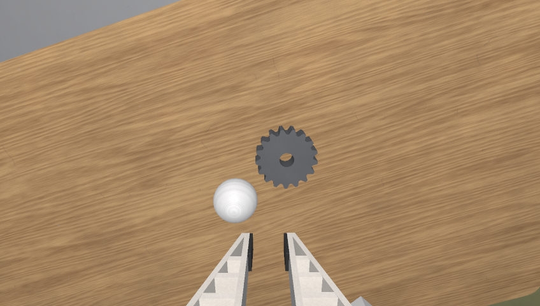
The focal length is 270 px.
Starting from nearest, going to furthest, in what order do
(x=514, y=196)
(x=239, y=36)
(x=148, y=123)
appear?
1. (x=239, y=36)
2. (x=148, y=123)
3. (x=514, y=196)

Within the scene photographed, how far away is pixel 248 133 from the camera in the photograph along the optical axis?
253 millimetres

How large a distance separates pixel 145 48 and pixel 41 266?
0.859ft

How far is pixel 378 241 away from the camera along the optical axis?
30.1 cm

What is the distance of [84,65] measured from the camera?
22.8cm

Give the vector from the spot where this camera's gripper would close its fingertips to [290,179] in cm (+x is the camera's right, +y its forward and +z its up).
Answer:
(2.0, 11.4, 2.1)

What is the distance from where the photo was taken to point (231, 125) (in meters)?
0.25

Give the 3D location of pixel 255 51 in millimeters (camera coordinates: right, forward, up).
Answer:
(-13, 230, 86)

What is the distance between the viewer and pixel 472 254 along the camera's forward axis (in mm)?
312

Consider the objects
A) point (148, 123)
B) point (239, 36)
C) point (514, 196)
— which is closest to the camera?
point (239, 36)

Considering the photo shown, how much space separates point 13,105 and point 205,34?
0.18m

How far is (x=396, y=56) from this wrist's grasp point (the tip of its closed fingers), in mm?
196

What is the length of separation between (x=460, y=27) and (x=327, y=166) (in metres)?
0.16

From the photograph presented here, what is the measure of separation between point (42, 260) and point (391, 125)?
386 millimetres

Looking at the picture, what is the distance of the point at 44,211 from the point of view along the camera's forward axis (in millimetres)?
271

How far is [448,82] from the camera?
24.6cm

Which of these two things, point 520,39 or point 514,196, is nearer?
point 520,39

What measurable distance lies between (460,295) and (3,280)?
1.733 feet

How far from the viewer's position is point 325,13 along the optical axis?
0.730ft

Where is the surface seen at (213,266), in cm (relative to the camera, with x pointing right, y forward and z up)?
(-6.4, 30.2, -12.7)

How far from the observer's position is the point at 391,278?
0.32 m

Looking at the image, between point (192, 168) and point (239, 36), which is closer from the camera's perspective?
point (239, 36)

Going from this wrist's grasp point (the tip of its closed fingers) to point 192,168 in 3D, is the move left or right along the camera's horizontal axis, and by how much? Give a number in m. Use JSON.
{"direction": "left", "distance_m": 0.075}

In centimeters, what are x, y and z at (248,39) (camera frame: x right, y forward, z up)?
(-1.8, 22.6, 9.5)

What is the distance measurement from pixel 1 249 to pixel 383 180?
40.4 cm
